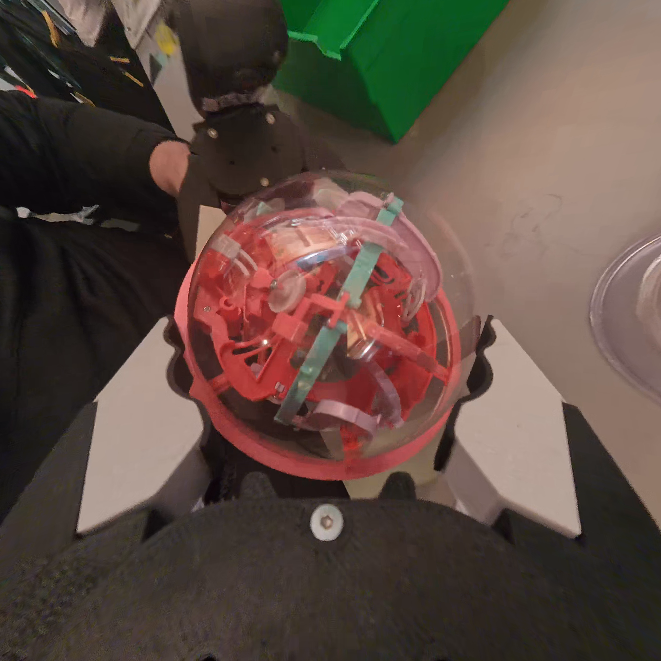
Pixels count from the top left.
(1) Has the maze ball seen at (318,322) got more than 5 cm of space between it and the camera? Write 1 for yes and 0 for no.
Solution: 1
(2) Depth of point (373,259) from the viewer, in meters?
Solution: 0.116 m
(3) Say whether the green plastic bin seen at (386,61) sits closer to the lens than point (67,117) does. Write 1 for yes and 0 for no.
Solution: 1
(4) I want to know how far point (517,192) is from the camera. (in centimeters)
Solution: 20.3 cm
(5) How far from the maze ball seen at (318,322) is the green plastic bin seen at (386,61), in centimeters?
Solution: 21.7 cm
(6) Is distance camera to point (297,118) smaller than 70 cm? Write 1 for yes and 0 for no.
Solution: 1
